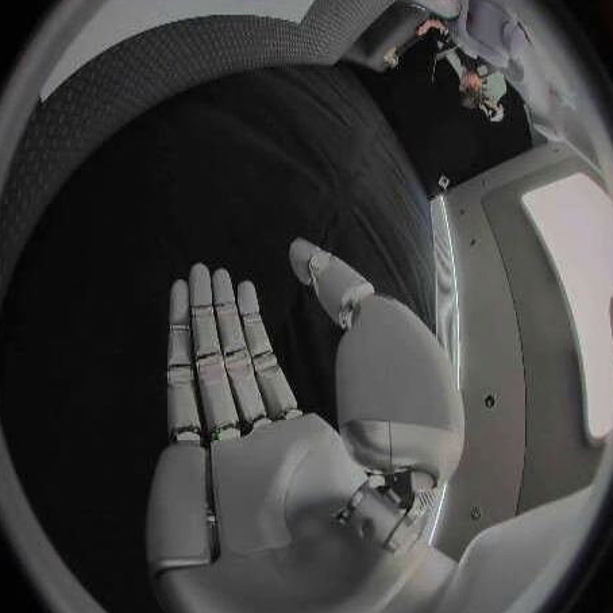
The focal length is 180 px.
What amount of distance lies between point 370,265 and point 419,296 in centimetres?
81.0

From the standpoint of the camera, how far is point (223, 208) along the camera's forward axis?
0.554 metres

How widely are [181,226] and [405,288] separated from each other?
4.802 feet

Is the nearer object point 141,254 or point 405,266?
point 141,254

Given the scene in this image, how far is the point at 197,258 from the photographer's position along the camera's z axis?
0.482 meters

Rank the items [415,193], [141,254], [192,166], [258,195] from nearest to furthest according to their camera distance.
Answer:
[141,254]
[192,166]
[258,195]
[415,193]

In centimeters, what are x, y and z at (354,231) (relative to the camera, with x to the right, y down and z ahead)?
(27.6, -34.6, 100.1)

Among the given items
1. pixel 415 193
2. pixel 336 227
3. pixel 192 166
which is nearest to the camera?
pixel 192 166

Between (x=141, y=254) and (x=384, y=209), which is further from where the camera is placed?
(x=384, y=209)

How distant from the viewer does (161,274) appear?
39.9 centimetres

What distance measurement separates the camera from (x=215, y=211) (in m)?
0.534

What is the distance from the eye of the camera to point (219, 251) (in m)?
0.529

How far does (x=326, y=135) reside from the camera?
3.276 ft

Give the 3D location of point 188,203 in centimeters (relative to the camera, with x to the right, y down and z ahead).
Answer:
(-37.6, -26.8, 47.8)

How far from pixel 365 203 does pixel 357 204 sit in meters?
0.109

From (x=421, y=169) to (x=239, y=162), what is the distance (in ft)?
9.867

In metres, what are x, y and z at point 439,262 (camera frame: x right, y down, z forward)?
(1.715, -0.463, 1.975)

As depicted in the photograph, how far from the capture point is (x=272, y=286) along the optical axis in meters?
0.631

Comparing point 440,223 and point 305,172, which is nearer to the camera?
point 305,172

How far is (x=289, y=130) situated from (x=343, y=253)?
2.024 ft

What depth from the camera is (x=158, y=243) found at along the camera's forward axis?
0.408 meters

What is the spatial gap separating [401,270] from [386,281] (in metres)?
0.292

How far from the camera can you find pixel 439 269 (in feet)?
6.379
